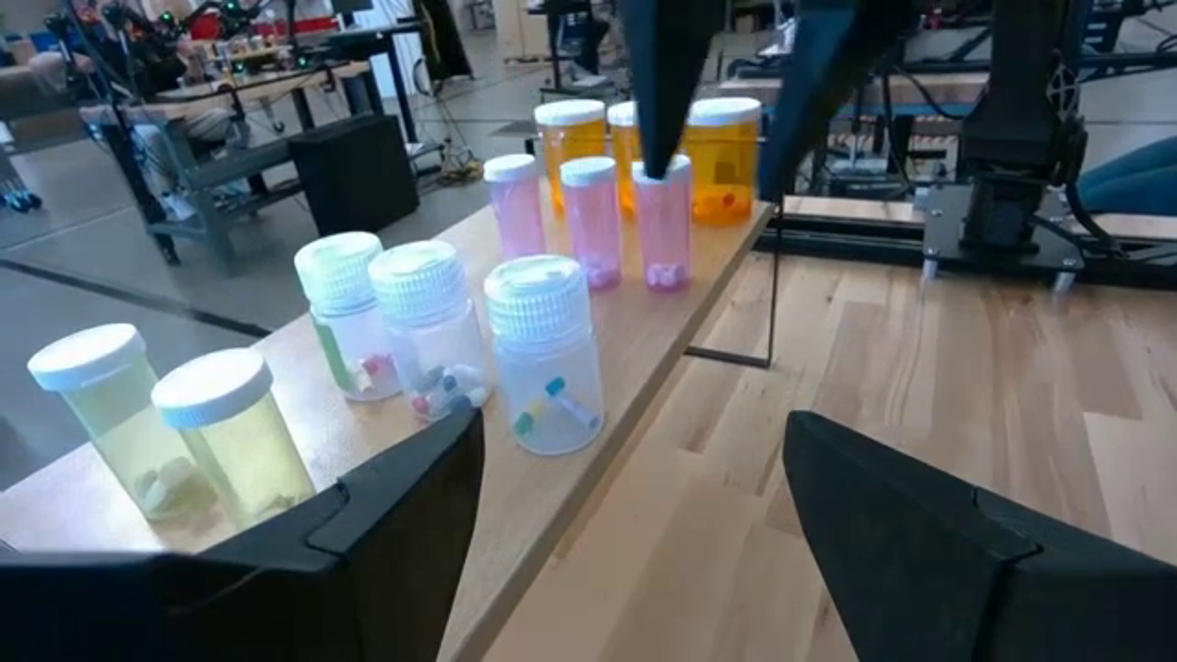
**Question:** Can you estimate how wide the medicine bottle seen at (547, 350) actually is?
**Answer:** About 1.3 in, judging by the image.

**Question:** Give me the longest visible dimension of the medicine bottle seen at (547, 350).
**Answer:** 2.7 in or so.

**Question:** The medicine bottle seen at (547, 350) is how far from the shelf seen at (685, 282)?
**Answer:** ~5.1 in

